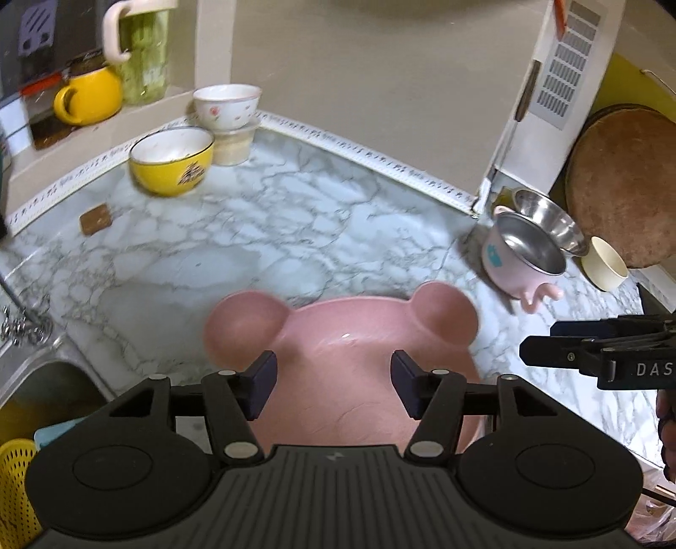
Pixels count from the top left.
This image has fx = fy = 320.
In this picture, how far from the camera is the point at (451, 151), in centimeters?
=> 39.0 cm
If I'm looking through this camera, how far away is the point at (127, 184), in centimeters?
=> 41.3 cm
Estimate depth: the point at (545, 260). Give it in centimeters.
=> 39.8 cm
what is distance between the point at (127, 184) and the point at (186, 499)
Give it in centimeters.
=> 51.7 cm
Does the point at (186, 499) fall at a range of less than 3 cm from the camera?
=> no
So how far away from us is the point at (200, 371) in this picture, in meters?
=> 0.264 m
